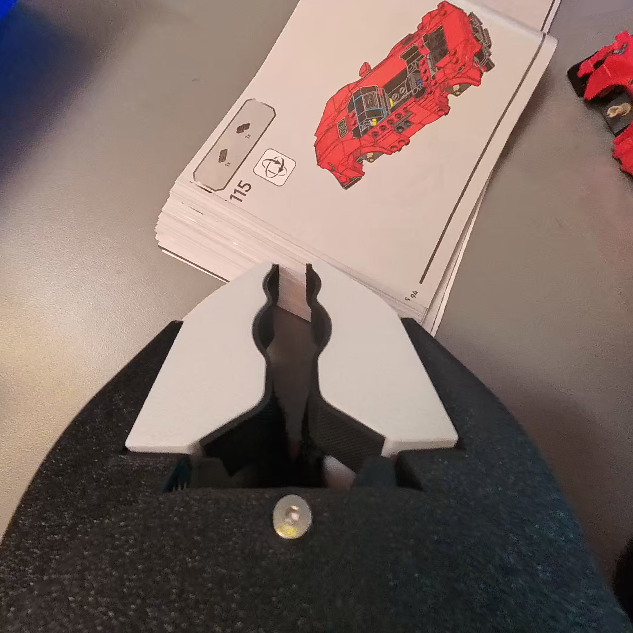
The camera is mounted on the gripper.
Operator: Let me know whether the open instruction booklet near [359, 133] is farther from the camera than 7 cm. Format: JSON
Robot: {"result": true}
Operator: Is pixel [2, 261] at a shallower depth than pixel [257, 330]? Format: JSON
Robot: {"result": false}
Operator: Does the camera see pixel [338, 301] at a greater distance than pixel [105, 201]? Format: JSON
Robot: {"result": false}
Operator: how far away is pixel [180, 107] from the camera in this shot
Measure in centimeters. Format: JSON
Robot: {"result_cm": 15.3}
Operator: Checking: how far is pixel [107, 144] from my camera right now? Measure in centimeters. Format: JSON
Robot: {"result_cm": 14.5}
